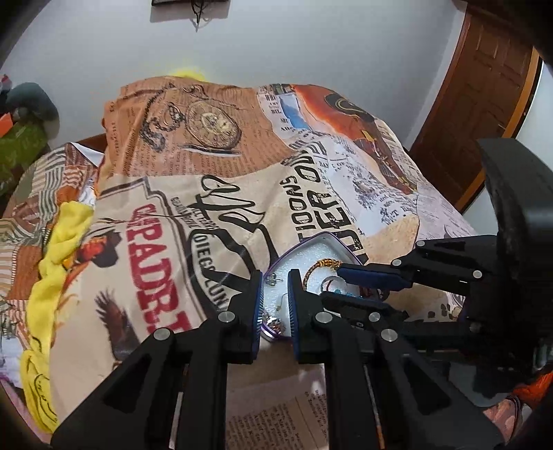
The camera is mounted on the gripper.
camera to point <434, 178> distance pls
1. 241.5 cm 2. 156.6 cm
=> 2.
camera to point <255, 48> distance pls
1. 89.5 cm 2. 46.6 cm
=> 1.
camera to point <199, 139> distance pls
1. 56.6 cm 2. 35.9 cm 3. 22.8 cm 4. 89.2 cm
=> 2.
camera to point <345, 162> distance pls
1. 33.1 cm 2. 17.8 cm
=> 1.
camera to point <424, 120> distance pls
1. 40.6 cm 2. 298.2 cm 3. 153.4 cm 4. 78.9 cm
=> 3.
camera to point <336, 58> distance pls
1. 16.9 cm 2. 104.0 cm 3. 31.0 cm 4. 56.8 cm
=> 2.
